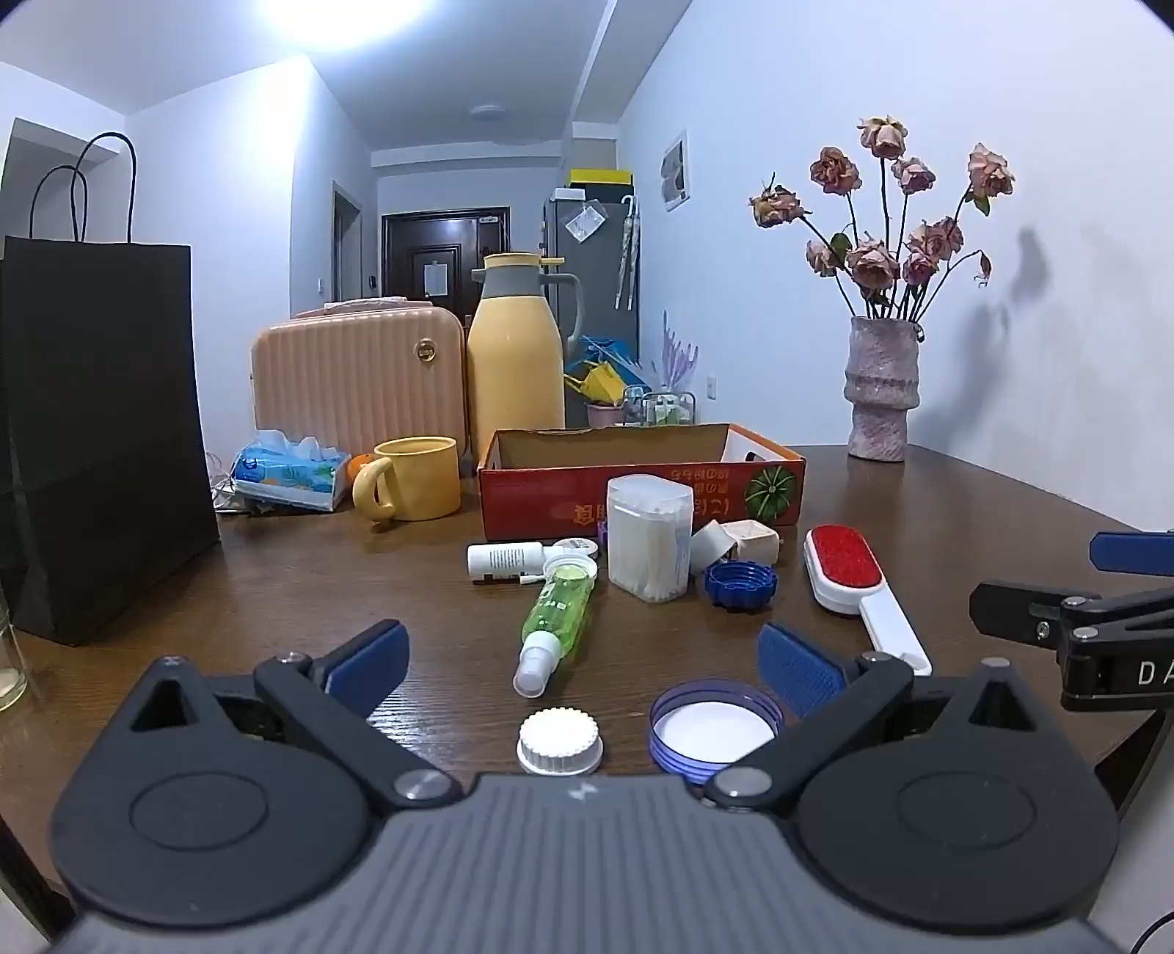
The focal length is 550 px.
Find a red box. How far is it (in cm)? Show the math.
Pixel: (544, 481)
Opposite edges: (479, 487), (803, 474)
Size in pixels = √((803 − 479)² + (487 − 474)²) = 324 px
Real size ≈ 32.0 cm
Depth = focal length × real size ÷ size in pixels = 550 × 32.0 ÷ 324 = 54.3 cm
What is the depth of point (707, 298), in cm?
212.9
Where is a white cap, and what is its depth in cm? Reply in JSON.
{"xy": [556, 740], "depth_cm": 23.4}
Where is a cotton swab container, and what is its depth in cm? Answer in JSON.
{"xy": [650, 511], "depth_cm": 37.6}
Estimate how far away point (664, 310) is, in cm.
271.6
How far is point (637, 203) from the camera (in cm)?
298.8
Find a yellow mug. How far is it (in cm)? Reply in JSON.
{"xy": [413, 475], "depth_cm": 56.0}
